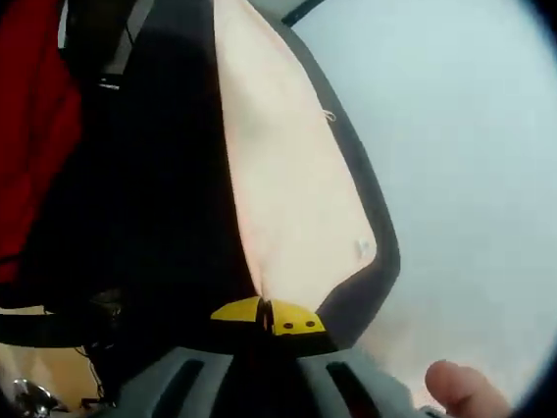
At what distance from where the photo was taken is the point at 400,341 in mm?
554

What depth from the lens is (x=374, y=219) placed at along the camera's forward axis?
46.5cm

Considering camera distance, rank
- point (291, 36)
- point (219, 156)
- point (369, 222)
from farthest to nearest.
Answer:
point (291, 36), point (369, 222), point (219, 156)

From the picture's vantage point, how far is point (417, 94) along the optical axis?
0.499 m

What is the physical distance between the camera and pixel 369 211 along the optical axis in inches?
17.94

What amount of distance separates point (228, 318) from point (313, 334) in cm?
4.1

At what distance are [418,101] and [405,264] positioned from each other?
540 mm

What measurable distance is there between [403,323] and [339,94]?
891 mm

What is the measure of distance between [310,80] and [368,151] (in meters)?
0.310

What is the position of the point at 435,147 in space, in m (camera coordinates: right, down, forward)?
(0.494, -0.185, 0.489)

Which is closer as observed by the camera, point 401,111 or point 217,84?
point 217,84

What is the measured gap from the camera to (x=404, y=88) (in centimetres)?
52.6

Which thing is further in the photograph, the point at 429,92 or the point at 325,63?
the point at 325,63

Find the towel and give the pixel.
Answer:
(284, 180)

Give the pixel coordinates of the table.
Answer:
(466, 155)

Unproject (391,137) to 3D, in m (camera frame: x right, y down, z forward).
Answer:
(0.382, -0.234, 0.591)

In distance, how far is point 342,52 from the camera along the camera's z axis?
2.162 ft

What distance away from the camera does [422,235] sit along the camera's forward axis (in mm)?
539

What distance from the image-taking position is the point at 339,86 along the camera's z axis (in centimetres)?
69.8
